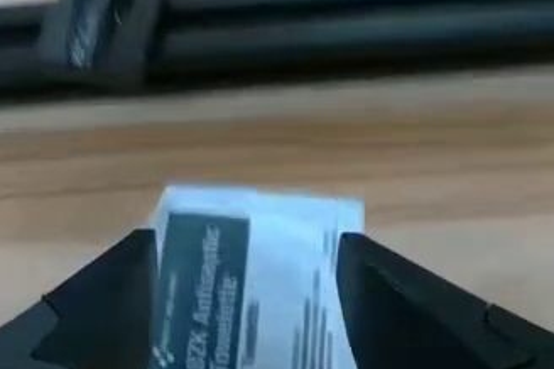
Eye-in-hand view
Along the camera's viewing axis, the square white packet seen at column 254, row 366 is 12.3cm out.
